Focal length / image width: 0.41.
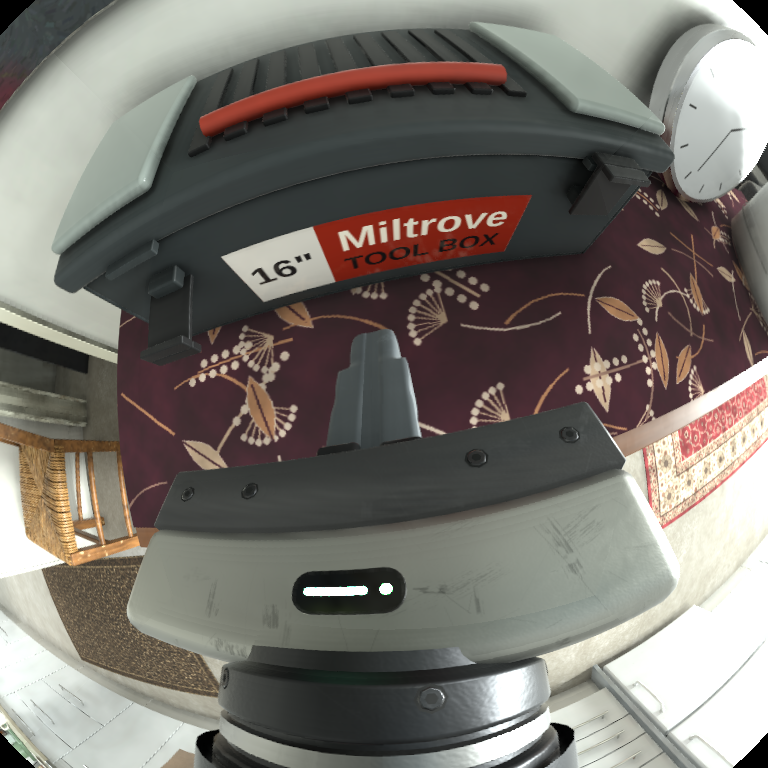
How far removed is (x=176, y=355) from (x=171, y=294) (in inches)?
1.59

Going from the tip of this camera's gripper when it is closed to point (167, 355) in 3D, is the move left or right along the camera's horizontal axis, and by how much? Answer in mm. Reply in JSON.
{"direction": "left", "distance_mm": 125}

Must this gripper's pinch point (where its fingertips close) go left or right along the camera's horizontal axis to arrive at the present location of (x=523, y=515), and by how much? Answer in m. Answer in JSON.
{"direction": "right", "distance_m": 0.027}

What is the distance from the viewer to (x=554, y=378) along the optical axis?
227 millimetres

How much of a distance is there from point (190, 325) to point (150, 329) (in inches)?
1.35

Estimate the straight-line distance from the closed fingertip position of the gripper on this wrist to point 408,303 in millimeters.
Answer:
107

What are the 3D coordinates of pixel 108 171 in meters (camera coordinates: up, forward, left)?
(0.126, 0.102, 0.163)

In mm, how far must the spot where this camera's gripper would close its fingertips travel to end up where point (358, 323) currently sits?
99

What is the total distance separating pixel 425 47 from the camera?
0.391 ft

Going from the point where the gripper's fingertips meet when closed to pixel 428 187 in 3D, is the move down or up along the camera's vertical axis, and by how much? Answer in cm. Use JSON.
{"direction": "up", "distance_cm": 9.2}

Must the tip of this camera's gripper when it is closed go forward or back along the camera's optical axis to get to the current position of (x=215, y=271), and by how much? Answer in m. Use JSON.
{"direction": "forward", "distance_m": 0.024}

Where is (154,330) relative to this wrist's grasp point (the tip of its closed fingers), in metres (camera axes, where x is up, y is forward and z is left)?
(0.016, 0.005, 0.140)

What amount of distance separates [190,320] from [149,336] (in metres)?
0.034

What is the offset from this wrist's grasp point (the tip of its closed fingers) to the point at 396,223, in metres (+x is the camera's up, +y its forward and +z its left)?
(0.082, 0.024, -0.011)

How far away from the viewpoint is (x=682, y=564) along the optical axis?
0.781 metres

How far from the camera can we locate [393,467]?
0.062 m

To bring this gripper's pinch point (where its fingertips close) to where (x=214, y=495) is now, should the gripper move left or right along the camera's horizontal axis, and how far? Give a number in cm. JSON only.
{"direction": "left", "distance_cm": 3.8}

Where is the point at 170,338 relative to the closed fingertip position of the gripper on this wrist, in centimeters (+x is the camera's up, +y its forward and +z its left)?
(1.0, 0.3, 12.3)

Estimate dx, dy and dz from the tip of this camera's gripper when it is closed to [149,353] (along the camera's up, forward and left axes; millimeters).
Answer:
(1, -6, 133)

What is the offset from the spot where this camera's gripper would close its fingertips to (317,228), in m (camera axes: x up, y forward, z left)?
(0.074, 0.013, 0.036)
